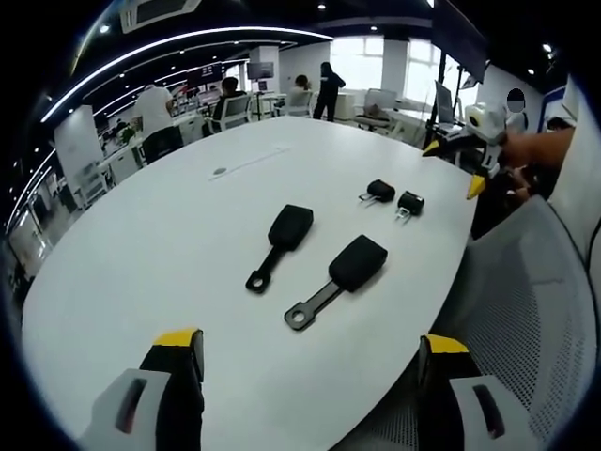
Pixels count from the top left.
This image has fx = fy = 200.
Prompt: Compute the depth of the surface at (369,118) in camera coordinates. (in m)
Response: Roughly 2.375 metres.

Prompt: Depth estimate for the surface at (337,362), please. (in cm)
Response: Roughly 18.0 centimetres.

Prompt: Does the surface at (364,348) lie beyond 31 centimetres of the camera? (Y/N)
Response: N.

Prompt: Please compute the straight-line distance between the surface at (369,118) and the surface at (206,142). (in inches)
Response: Roughly 97.8 inches.

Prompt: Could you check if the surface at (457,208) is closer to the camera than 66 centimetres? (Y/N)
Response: Y.

